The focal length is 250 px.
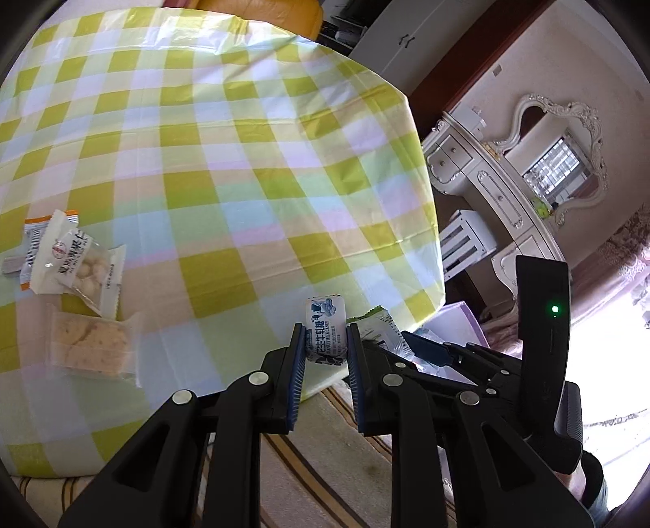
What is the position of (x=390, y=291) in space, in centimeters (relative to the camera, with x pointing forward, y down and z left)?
(29.6, 2.5, -7.8)

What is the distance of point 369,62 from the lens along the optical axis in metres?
1.537

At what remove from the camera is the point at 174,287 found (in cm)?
17.0

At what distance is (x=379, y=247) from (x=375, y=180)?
0.107 m

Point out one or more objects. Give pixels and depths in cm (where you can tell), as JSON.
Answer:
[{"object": "orange-edged packet", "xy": [34, 239]}, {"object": "orange chair", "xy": [259, 12]}, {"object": "small white stool", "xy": [466, 239], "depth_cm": 107.8}, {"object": "clear nut packet", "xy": [77, 268]}, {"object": "clear biscuit packet", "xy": [91, 345]}, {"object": "mirror", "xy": [556, 162]}]

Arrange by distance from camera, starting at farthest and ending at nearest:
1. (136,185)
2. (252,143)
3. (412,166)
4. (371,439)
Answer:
1. (412,166)
2. (252,143)
3. (136,185)
4. (371,439)

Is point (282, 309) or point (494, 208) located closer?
point (282, 309)

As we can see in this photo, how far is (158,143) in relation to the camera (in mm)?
230

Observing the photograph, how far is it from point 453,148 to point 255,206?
1.355 m

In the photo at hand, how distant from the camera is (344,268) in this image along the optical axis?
10.82 inches

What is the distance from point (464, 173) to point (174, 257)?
4.669ft

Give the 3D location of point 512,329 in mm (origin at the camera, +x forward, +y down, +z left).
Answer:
(1031, 313, -991)

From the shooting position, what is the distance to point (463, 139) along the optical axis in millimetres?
1104

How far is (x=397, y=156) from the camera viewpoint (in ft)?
1.118

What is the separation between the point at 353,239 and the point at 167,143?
27.1 cm

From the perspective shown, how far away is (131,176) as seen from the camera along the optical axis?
0.627 ft

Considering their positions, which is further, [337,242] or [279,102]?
[279,102]

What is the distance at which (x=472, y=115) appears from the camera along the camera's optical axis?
1147mm
